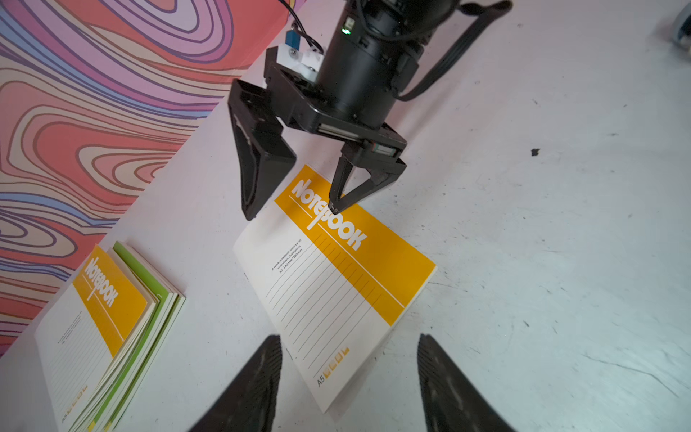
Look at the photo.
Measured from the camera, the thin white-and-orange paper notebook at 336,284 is 9 inches away.
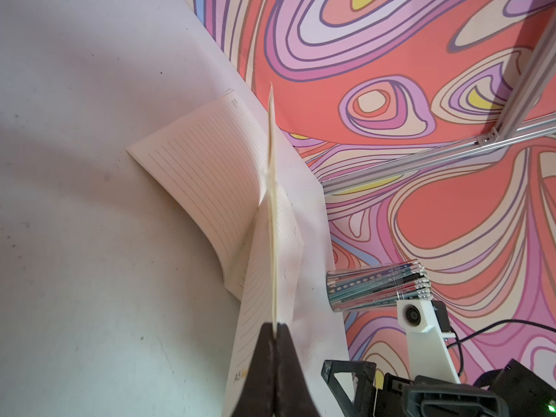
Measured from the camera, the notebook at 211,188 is 9 inches away.
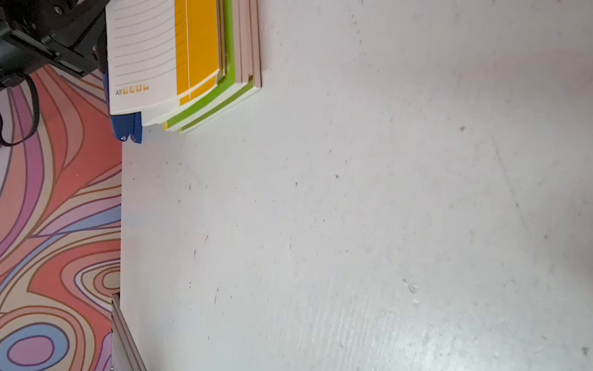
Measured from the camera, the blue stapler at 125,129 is 20 inches away.
